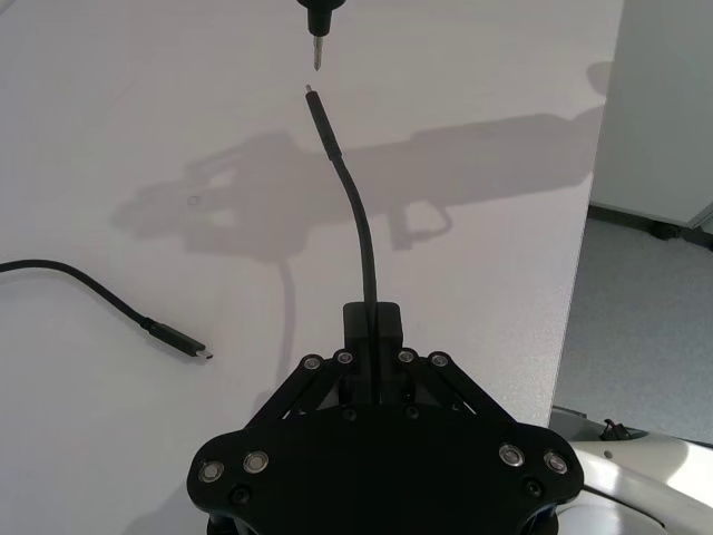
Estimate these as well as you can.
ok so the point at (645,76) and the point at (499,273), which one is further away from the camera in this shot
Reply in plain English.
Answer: I'd go with the point at (645,76).
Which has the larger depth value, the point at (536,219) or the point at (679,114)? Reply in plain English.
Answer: My answer is the point at (679,114).
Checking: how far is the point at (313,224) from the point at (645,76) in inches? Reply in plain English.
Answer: Straight line: 30.5 inches.
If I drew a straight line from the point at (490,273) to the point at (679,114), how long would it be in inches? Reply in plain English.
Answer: Roughly 31.1 inches in a straight line.
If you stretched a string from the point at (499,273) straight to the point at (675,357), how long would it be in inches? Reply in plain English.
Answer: roughly 38.2 inches
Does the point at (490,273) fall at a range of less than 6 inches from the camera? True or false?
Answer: False
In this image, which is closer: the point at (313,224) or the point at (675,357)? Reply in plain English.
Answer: The point at (313,224) is nearer.
